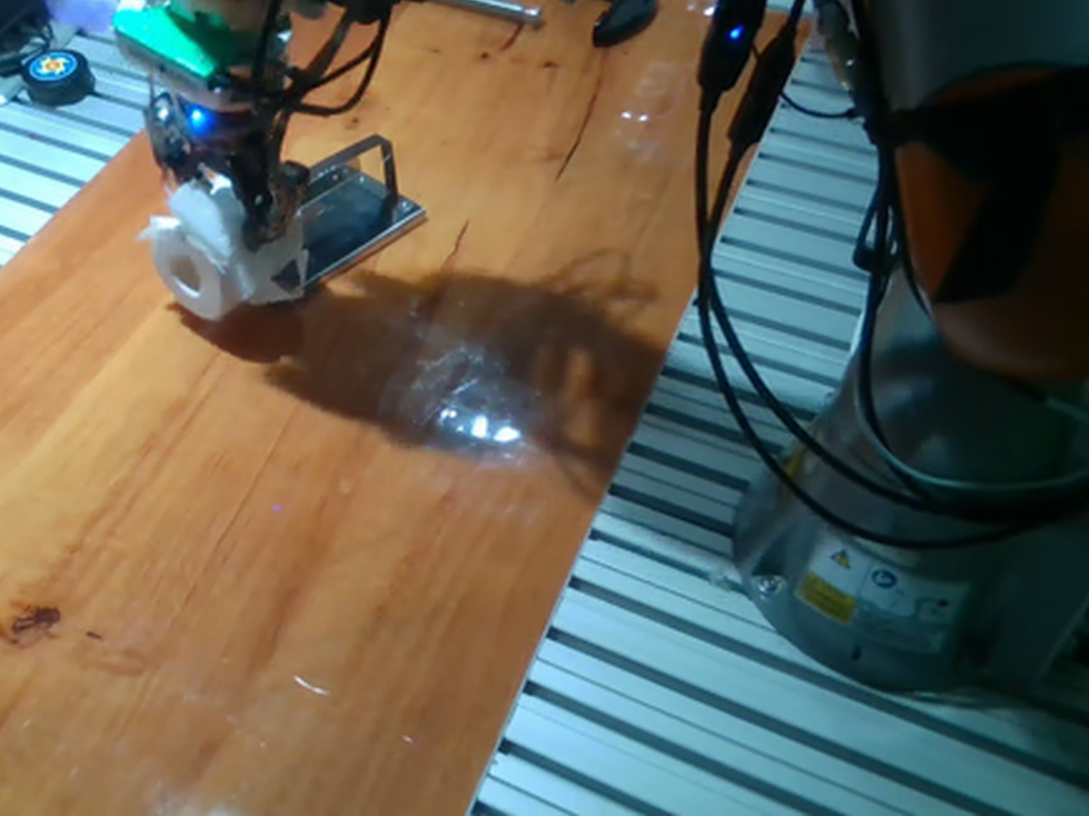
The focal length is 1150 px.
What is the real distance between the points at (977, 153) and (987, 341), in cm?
8.5
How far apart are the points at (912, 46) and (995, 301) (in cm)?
11.6
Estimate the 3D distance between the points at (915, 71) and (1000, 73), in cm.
3.5
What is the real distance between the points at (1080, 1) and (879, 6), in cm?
7.8
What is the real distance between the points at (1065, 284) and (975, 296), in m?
0.035
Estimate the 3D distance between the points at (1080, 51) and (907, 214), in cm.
9.3
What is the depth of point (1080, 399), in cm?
51.2
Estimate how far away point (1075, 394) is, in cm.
51.0
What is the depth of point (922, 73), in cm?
49.2
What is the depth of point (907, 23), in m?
0.491
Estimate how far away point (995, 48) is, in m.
0.468
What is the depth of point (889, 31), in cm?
50.0
